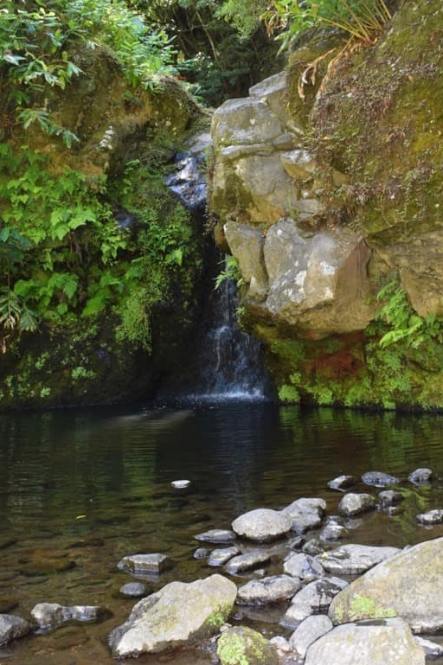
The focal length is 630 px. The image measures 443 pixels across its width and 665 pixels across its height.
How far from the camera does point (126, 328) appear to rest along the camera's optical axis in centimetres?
1233

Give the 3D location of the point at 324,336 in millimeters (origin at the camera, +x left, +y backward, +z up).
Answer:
(-1561, -9603, -66)

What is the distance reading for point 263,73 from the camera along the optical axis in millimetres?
19081

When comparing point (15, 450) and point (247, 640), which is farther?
point (15, 450)

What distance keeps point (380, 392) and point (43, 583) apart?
7325 millimetres

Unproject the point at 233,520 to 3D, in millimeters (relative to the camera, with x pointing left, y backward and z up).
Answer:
(-85, -4570, -1356)

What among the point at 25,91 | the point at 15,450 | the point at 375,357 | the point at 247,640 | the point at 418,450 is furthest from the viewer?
the point at 25,91

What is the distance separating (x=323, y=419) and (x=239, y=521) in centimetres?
513

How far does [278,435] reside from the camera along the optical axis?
8.02m

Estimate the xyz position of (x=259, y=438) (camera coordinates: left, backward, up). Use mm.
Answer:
(-468, -7846, -1321)

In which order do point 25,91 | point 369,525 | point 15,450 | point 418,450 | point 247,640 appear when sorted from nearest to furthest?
1. point 247,640
2. point 369,525
3. point 418,450
4. point 15,450
5. point 25,91

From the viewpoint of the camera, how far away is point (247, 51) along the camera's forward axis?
748 inches

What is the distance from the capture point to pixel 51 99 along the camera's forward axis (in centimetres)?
1220

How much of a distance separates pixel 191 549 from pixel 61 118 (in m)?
10.4

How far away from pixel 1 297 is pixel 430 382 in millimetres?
7750

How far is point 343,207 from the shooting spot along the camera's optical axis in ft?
28.2

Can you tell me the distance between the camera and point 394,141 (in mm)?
7342

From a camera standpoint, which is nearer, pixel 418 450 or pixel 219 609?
pixel 219 609

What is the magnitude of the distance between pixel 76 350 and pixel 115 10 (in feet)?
23.8

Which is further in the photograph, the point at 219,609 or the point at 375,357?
the point at 375,357

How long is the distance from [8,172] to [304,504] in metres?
10.1

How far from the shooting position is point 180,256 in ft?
39.6

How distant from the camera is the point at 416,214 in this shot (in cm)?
722
